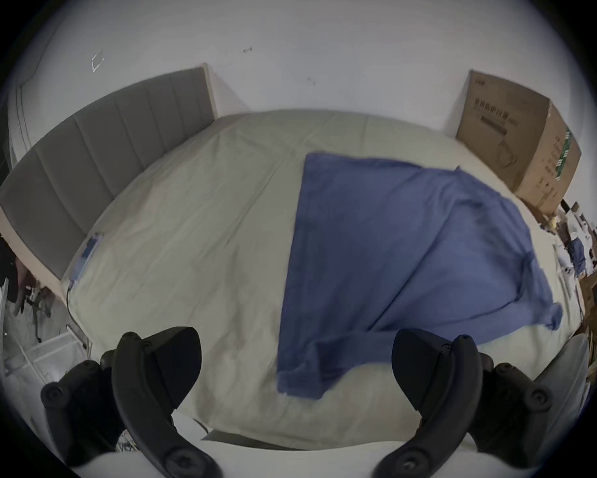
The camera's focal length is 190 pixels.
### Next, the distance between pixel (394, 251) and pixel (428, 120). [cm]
109.2 centimetres.

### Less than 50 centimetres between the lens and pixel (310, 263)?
Yes.

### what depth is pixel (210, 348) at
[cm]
16.3 centimetres.

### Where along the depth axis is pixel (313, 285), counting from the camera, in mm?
214 millimetres.

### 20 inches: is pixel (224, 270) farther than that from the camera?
No.

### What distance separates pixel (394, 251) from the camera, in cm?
24.3 centimetres.

